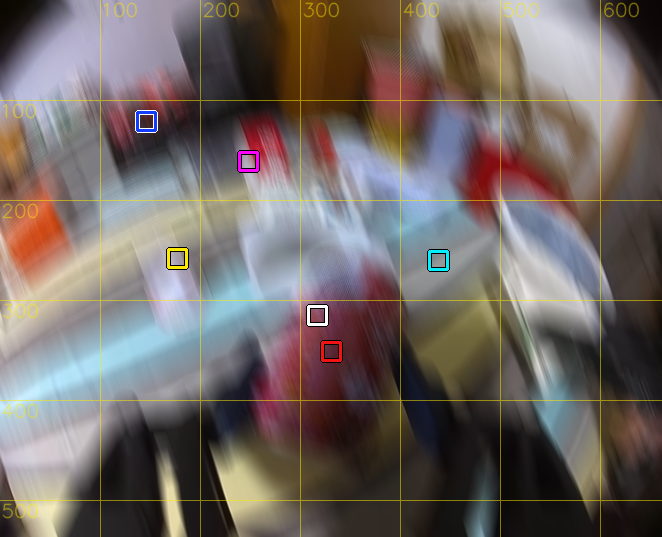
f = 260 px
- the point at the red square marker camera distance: 8.9cm
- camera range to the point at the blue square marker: 45.3cm
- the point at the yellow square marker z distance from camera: 13.9cm
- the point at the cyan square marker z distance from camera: 19.5cm
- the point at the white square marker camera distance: 10.2cm
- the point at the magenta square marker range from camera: 18.9cm
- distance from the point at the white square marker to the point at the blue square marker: 75.5cm
